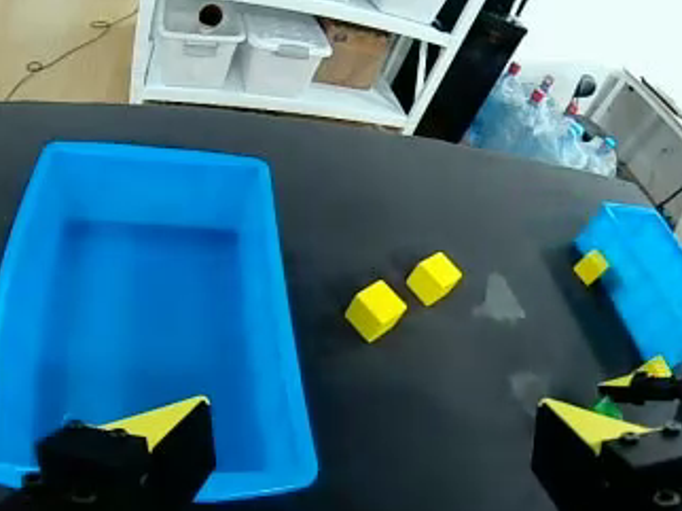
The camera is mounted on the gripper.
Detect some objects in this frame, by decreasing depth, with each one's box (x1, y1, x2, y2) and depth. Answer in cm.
- clear plastic bottle: [462, 61, 523, 148]; 194.4 cm
- white metal shelf: [142, 68, 407, 129]; 183.6 cm
- cardboard box: [313, 19, 392, 89]; 169.6 cm
- white storage bin: [237, 8, 333, 98]; 144.3 cm
- yellow cube: [574, 250, 610, 286]; 50.4 cm
- yellow cube: [407, 252, 462, 305]; 37.8 cm
- yellow cube: [345, 280, 407, 341]; 32.7 cm

